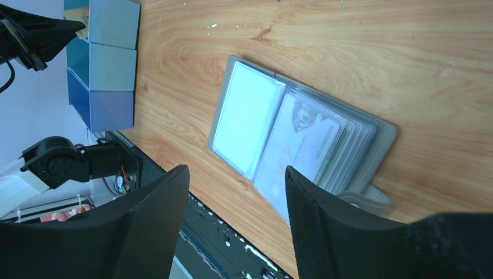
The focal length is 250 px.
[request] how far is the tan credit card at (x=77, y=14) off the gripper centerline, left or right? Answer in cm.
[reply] 26.9 to the left
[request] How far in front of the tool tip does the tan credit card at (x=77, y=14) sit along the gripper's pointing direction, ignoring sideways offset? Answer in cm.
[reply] 33.5
